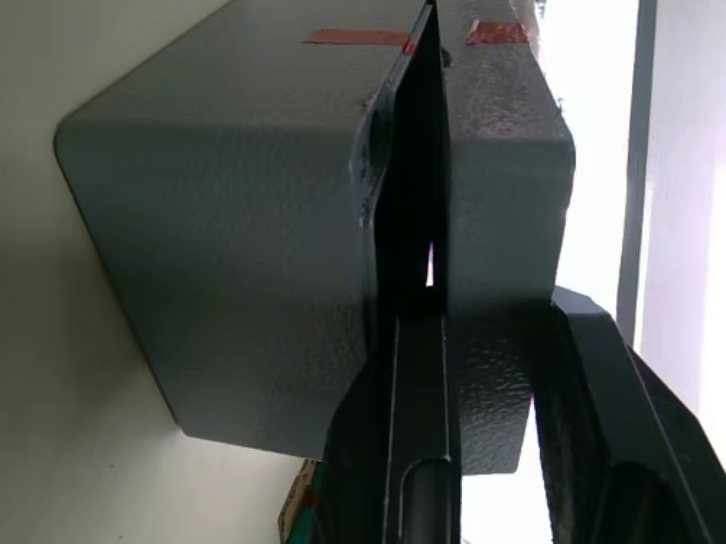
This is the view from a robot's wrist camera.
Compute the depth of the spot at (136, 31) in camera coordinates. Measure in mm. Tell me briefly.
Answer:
Somewhere near 88 mm.
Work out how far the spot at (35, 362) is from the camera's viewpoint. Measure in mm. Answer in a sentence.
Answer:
Its depth is about 76 mm.
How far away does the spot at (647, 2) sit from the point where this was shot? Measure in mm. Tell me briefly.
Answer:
Estimated at 723 mm.
